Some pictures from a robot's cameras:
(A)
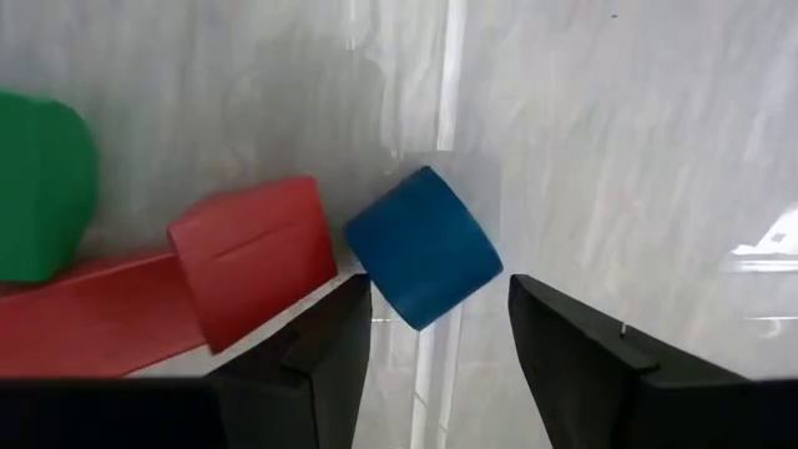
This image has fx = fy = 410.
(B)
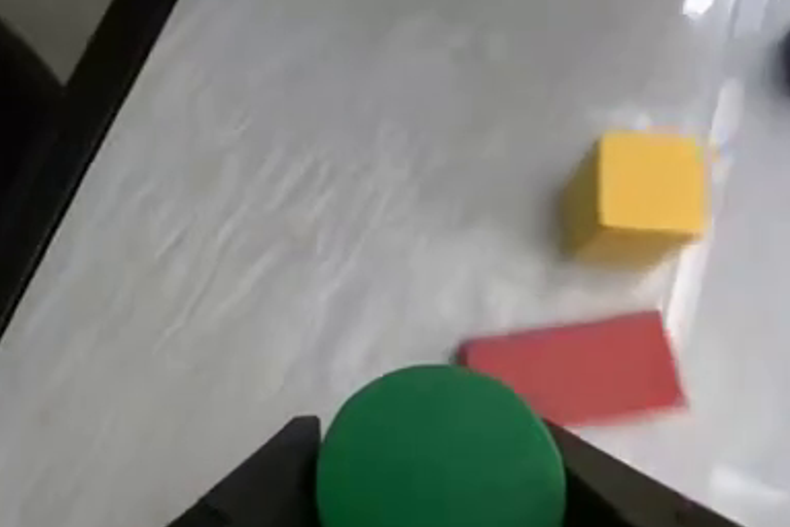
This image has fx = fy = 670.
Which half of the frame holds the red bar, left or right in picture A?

left

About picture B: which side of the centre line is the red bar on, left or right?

right

